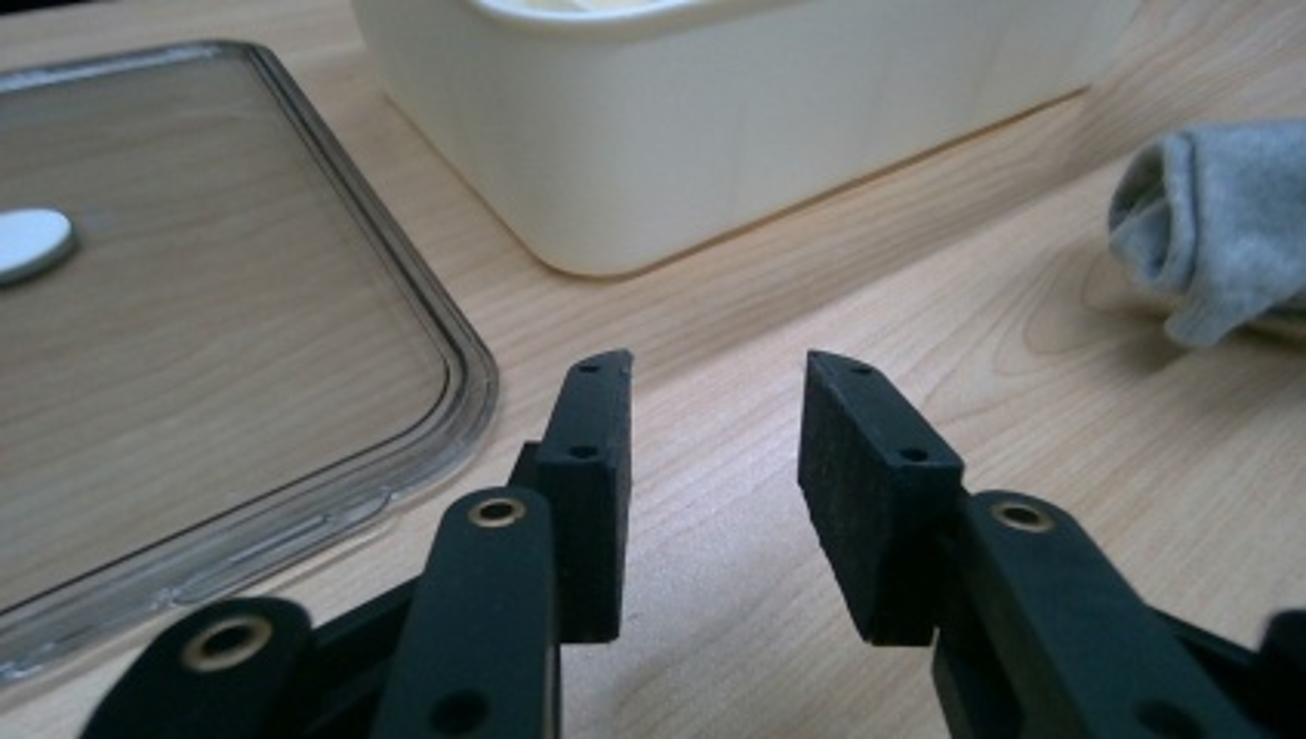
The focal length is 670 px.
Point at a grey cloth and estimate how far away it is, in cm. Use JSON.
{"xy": [1208, 204], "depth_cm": 14.7}
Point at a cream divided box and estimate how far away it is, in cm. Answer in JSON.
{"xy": [642, 121], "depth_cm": 16.2}
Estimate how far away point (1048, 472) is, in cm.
15.3
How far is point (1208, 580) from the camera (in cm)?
13.5
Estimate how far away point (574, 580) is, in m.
0.076
